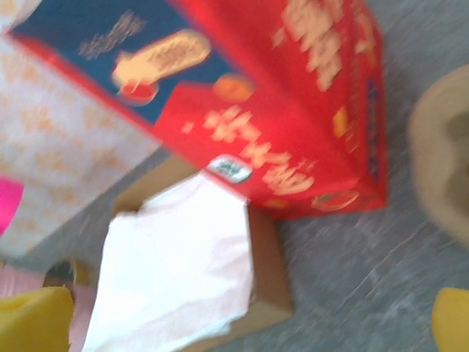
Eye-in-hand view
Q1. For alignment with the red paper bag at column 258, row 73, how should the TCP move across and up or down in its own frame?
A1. 0.1 in to the right / 1.5 in up

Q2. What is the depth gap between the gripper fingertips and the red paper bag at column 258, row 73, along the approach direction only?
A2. 4.5 in

